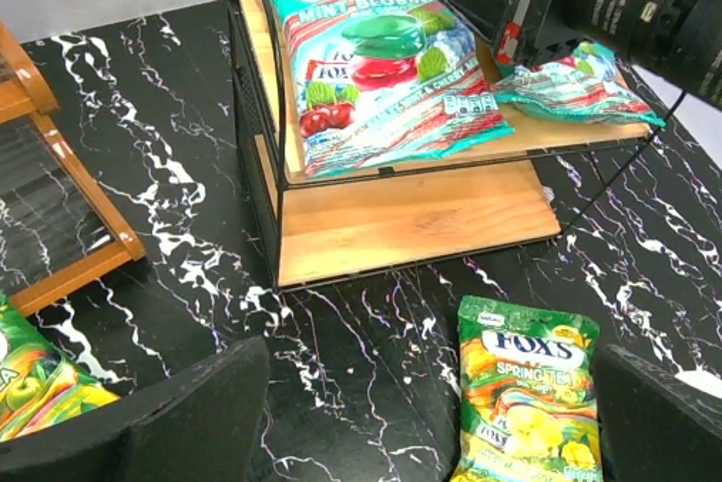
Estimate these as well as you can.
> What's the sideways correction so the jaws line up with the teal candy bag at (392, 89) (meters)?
0.028 m left
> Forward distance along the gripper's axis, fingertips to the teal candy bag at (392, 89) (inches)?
8.7 in
